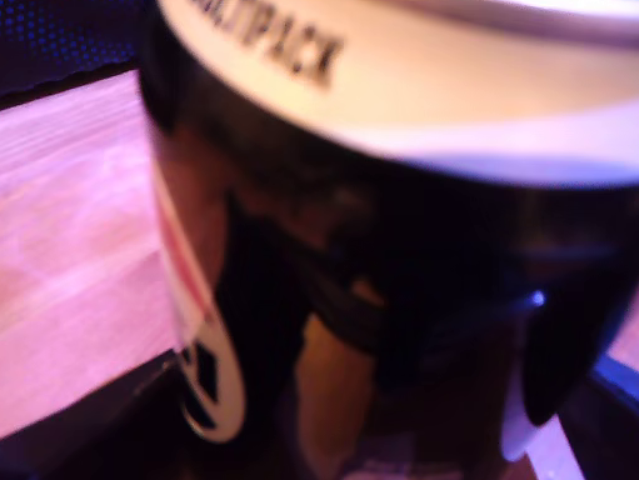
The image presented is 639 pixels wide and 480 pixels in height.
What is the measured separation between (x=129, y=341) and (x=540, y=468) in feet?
0.339

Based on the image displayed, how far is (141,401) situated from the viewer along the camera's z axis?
0.105 meters

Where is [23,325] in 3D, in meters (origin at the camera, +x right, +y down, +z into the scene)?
(-0.073, 0.021, 0.145)

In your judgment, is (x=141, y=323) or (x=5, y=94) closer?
(x=141, y=323)

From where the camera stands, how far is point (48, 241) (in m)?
0.164

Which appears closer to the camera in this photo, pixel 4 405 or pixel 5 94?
pixel 4 405

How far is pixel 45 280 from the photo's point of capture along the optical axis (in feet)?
0.508

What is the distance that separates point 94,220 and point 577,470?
0.477 ft

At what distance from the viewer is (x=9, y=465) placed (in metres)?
0.081

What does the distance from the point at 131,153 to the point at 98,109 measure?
0.028 meters

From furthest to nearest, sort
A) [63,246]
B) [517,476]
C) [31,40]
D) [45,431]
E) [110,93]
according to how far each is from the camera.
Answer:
[110,93]
[31,40]
[63,246]
[517,476]
[45,431]

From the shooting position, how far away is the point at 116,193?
180 millimetres

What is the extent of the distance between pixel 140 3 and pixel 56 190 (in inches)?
3.09

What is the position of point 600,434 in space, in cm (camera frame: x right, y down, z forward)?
(5.3, 3.6, 10.5)

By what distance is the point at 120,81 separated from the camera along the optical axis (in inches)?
8.63

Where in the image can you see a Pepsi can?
(420, 235)

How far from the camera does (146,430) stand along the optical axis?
0.108 m

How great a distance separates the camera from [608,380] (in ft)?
0.331
